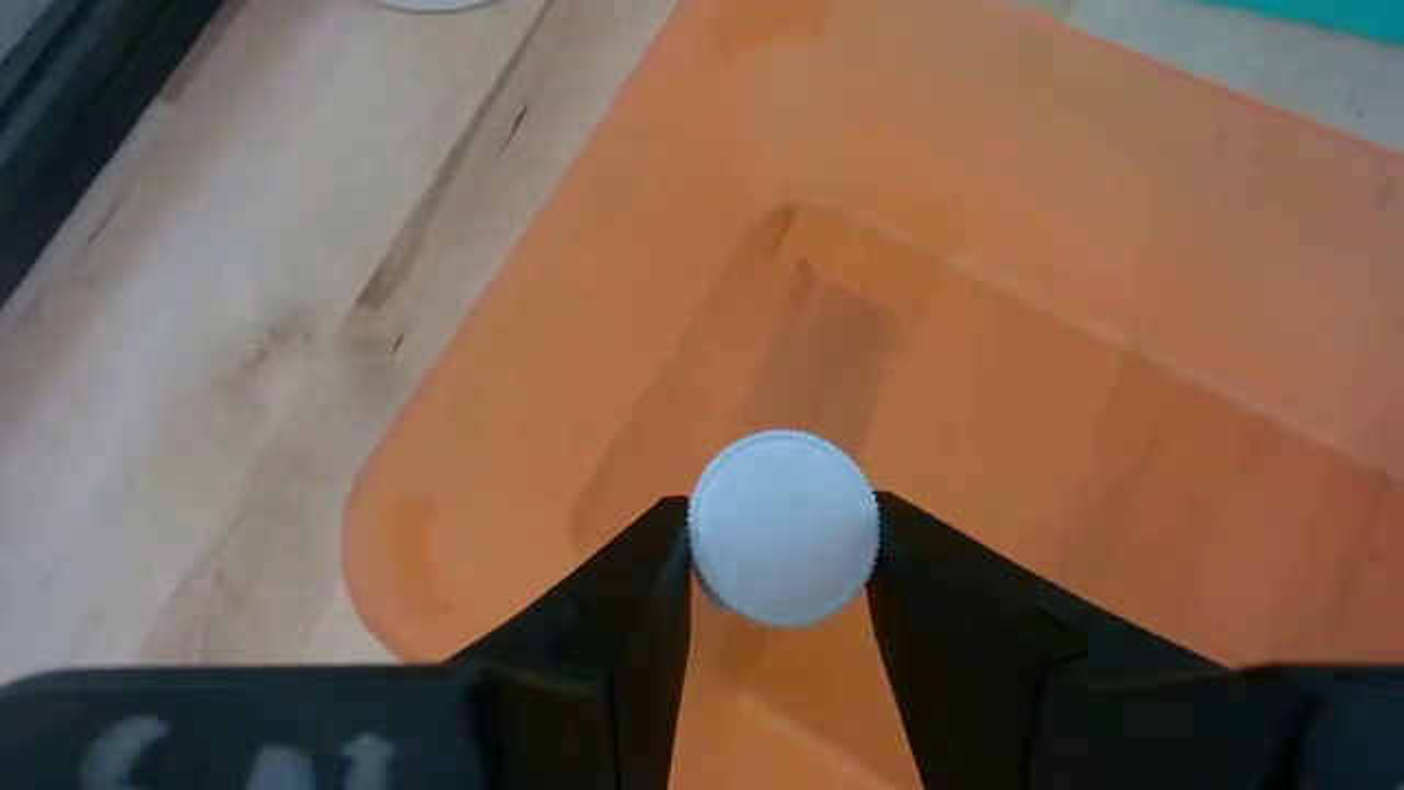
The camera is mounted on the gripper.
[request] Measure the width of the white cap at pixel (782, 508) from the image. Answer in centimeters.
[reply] approximately 2.5 cm
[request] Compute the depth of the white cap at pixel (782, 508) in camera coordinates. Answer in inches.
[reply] approximately 3.7 in
